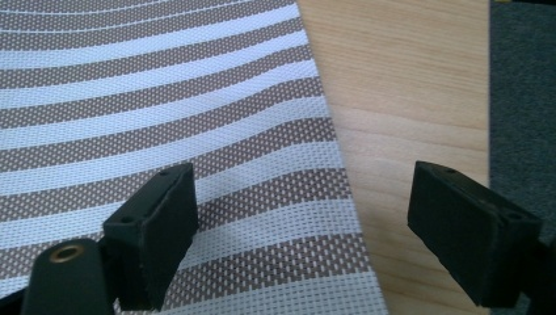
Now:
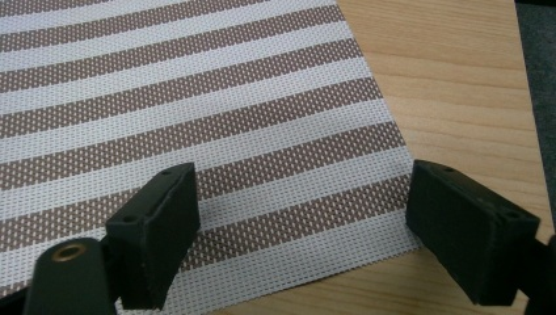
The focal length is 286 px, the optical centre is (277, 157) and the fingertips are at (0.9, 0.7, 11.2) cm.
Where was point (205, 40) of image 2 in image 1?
[196, 50]
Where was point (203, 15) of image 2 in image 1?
[190, 30]
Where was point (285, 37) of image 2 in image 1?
[259, 46]
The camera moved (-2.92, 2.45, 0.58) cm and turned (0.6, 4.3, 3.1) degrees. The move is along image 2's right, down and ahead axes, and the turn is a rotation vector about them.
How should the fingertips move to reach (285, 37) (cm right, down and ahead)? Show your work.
Same point in image 1: (259, 46)
Lens distortion: small
Corrected for the turn = (259, 46) rotated by (-0.6, -4.3, -3.1) degrees = (231, 50)
Shift in x = 231 − 285 = -54 px
Pixels from centre = 231 − 277 = -46 px
Depth = (focal length × move right − pixels from centre × move ahead) / shift = (286 × (-2.92) − (-46) × 0.58) / (-54) = (-835.12 − (-26.68)) / (-54) = -808.44 / (-54) = 15.0 cm
Right of the camera = (x − centre x) × depth / focal length = (285 − 277) × 15.0 / 286 = 0.4 cm
Down from the camera = (y − centre y) × depth / focal length = (37 − 157) × 15.0 / 286 = -6.3 cm
From the fingertips = (right, down, depth) − fingertips = (0.4, -6.3, 15.0) − (0.9, 0.7, 11.2) = (-0.5, -7.0, 3.8) cm
Between the fingers? no
